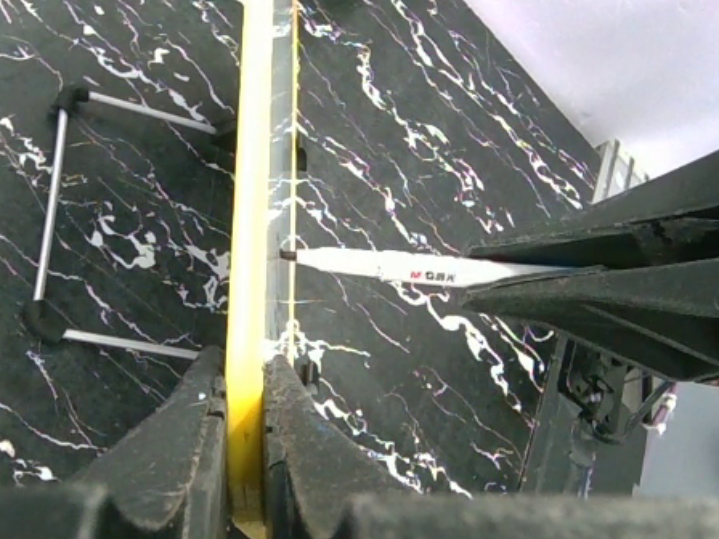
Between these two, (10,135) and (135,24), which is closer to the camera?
(10,135)

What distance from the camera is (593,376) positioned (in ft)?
2.027

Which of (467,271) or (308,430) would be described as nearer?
(308,430)

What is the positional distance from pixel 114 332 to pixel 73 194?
83 mm

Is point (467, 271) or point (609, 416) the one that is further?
point (609, 416)

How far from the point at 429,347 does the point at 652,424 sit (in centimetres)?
28.6

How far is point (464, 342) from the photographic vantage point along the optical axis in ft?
1.810

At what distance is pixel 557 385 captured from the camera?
0.603m

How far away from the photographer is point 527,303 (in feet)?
0.768

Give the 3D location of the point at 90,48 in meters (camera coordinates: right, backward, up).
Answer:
(-0.169, -0.417, 0.139)

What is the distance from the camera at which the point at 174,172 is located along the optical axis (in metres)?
0.426

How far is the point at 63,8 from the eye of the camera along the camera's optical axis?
1.362 ft

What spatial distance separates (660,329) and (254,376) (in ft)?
0.504

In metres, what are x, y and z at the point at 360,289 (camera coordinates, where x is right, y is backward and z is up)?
(-0.001, -0.495, -0.014)

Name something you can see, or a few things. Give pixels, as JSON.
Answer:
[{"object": "thin wire stand", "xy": [52, 228]}]

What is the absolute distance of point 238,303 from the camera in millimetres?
124

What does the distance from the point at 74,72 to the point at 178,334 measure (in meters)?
0.173

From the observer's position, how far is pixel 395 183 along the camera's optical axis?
0.569 metres
